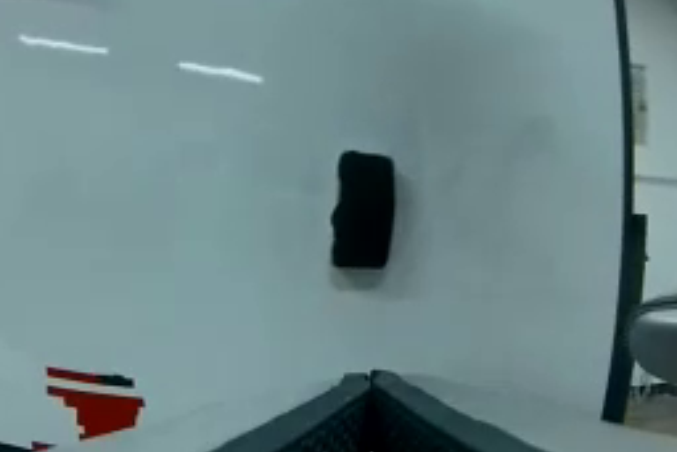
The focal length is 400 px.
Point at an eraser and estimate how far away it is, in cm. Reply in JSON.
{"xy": [363, 210], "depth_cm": 37.6}
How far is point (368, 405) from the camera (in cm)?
9.9
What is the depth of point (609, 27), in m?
0.51
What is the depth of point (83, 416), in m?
0.33
